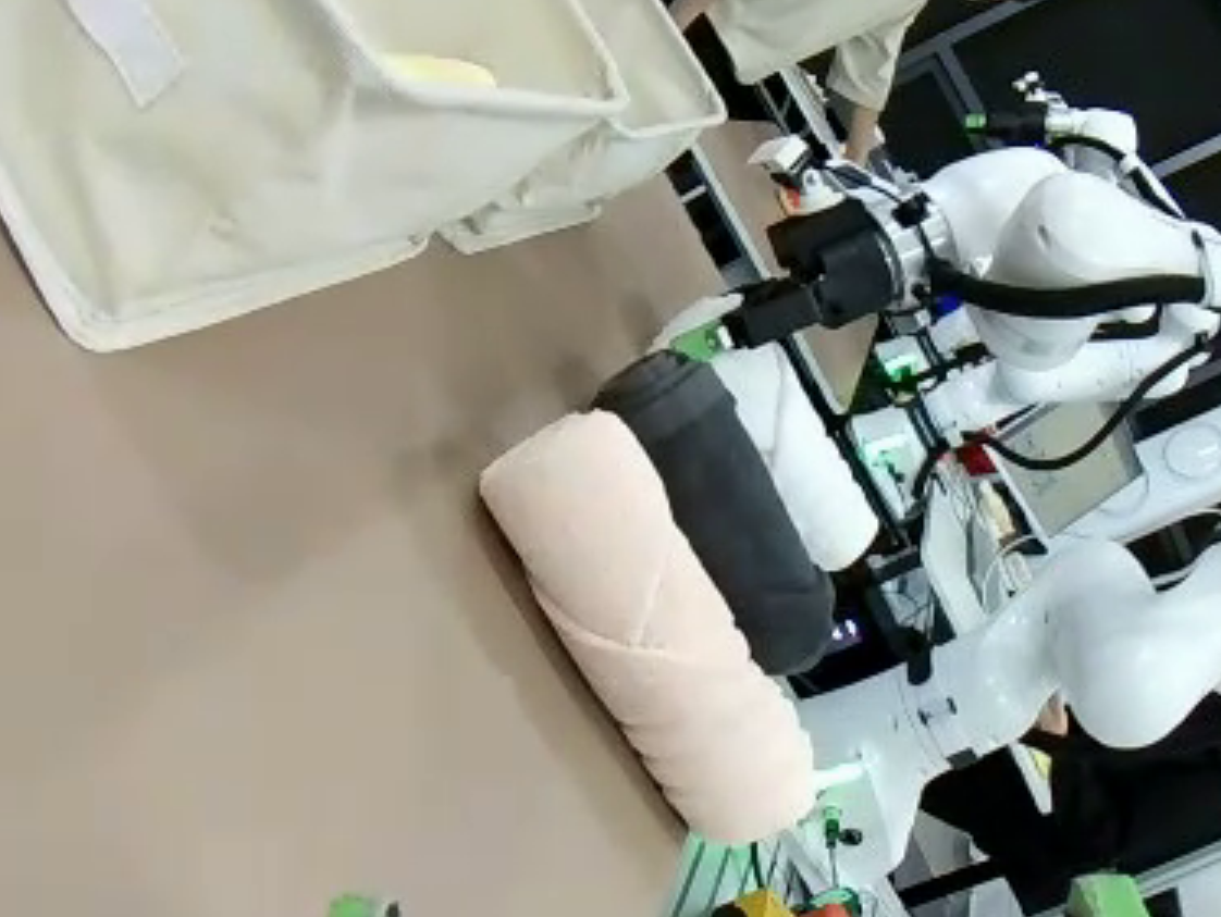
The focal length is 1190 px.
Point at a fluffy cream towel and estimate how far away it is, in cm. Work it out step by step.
Location: (625, 589)
Opposite edges: (537, 434), (770, 834)
Size in pixels = √((770 − 537)² + (834 − 434)²) = 463 px
Actual size ≈ 21.6 cm
Distance from the camera = focal length × actual size / size in pixels = 1190 × 21.6 / 463 = 55.5 cm
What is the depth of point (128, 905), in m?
0.271
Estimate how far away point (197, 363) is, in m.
0.385
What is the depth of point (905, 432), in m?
2.163
